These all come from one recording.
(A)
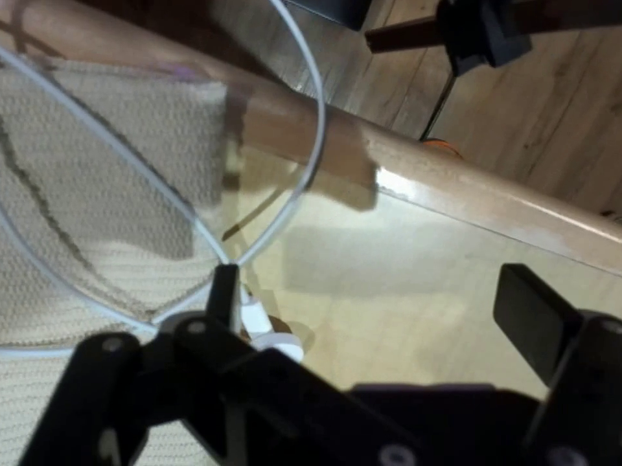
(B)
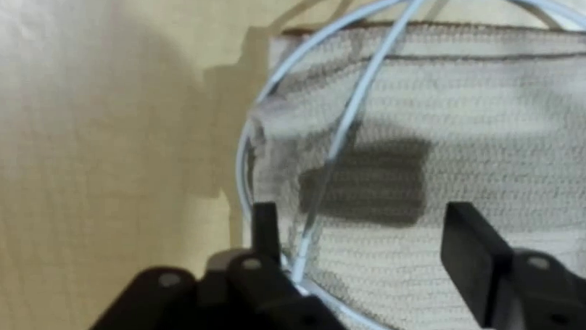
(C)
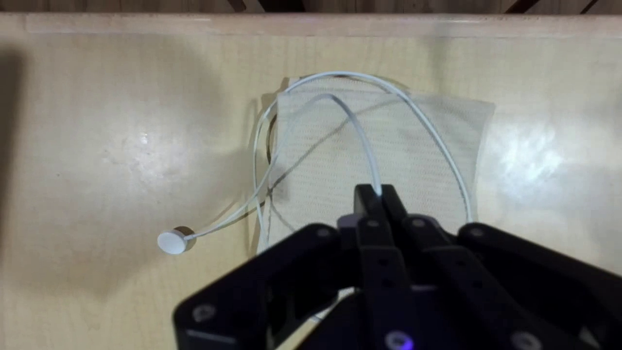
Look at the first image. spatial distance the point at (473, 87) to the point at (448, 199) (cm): 97.3
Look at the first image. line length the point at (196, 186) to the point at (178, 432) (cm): 12.8
